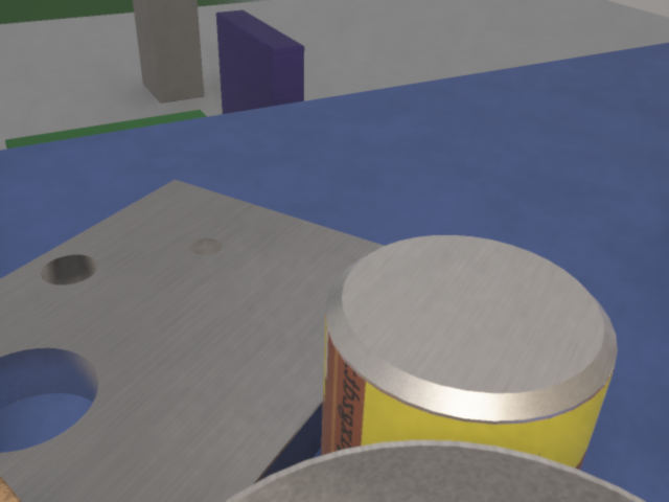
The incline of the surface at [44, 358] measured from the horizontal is 90°.
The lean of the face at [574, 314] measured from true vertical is 90°.
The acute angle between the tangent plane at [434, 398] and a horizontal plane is 45°.
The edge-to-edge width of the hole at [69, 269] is 26 mm.
